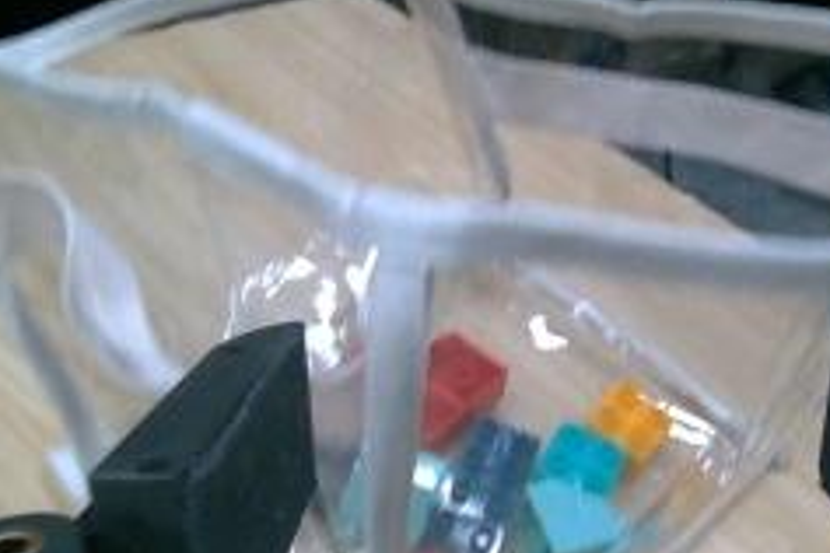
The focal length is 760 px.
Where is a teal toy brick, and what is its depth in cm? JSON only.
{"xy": [583, 460], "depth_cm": 31.9}
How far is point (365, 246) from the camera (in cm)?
12.8
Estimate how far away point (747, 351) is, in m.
0.413
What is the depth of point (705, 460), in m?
0.356
